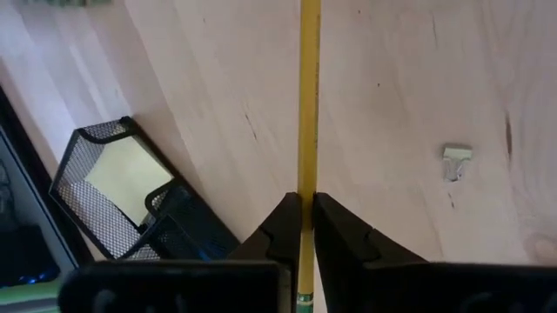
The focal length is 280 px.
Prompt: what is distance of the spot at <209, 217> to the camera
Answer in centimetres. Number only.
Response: 27.2

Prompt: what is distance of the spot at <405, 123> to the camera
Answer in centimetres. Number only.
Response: 18.7

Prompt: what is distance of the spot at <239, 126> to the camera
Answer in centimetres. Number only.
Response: 23.6

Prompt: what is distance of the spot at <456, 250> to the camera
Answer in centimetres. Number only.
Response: 19.8

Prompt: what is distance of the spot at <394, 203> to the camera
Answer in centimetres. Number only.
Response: 20.5

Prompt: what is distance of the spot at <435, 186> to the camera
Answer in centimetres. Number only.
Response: 19.1

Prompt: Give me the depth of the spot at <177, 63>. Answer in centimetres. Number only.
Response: 24.1

